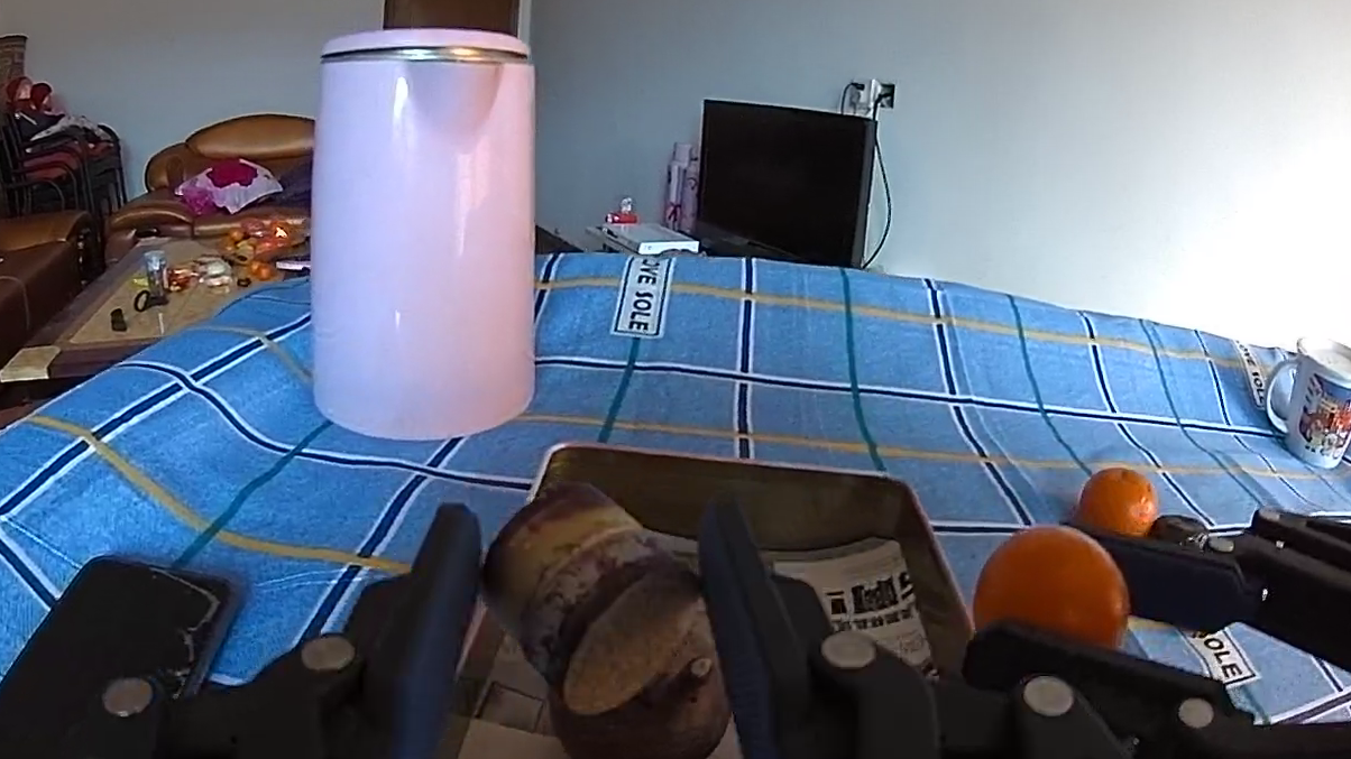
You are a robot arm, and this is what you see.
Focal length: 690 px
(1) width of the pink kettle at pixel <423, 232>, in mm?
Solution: Approx. 121 millimetres
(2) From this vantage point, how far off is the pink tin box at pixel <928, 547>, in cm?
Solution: Approx. 22.4 centimetres
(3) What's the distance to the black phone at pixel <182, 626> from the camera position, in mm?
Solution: Approx. 196 millimetres
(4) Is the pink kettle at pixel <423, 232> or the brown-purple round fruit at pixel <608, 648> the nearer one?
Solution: The brown-purple round fruit
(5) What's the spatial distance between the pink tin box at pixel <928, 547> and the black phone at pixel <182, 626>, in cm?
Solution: Approx. 27.1 centimetres
